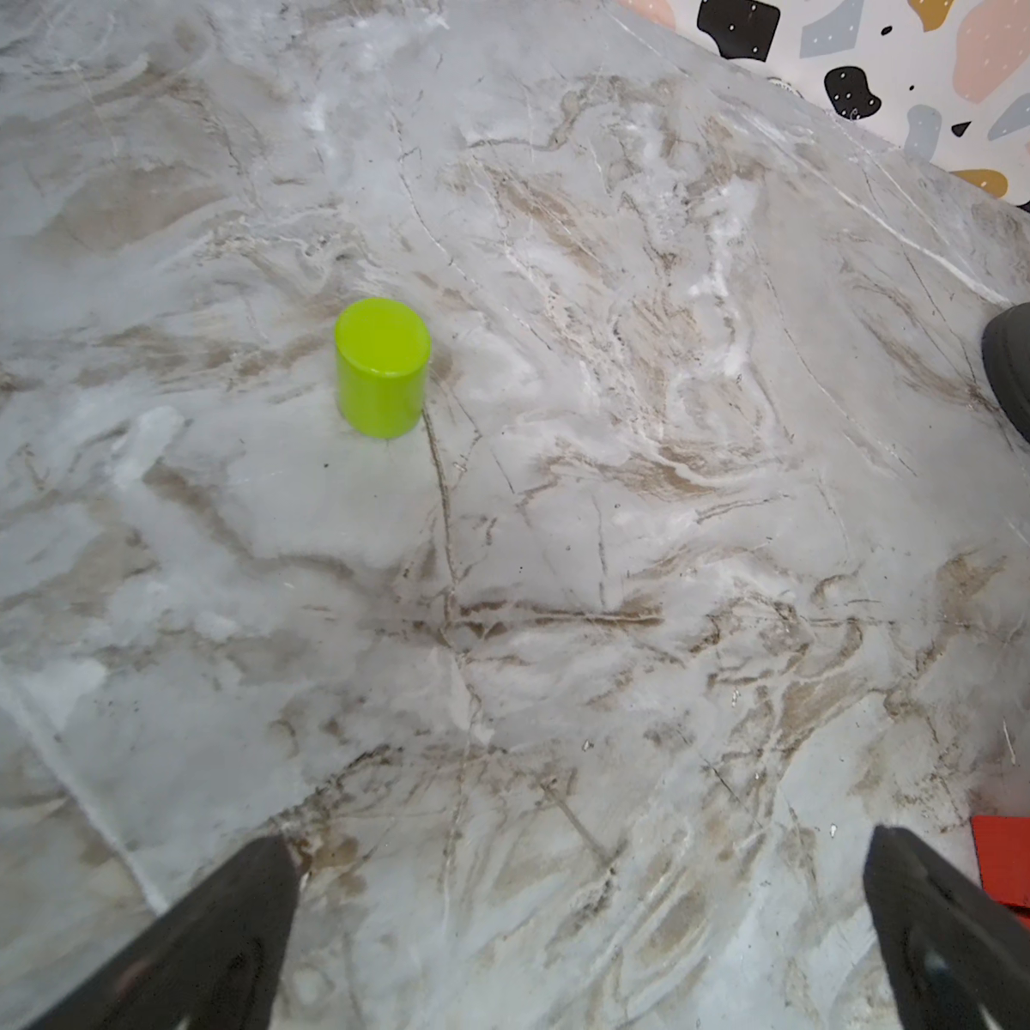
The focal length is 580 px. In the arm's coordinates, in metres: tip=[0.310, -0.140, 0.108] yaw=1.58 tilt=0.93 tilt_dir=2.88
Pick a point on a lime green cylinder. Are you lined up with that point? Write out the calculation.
Lime green cylinder: pixel (382, 366)
Where the gripper would land if lowered straight down: (471, 850)
Error right in the picture ≈ -0.046 m
Error up in the picture ≈ 0.131 m
Picture right, in the arm's axes = (cos(yaw), sin(yaw)) = (cos(1.58), sin(1.58)) = (-0.009, 1.000)
Picture up, in the arm's axes = (-sin(yaw), cos(yaw)) = (-1.000, -0.009)
Move = error right * picture right + error up * picture up = -0.046 * (-0.009, 1.000) + 0.131 * (-1.000, -0.009) = (-0.131, -0.047) m
New position = tip + move = (0.310, -0.140) + (-0.131, -0.047) = (0.179, -0.187) m
Length of the move = sqrt((-0.131)^2 + (-0.047)^2) = 0.139 m
Lined up (within 0.02 m)? 0.139 >= 0.02, so no
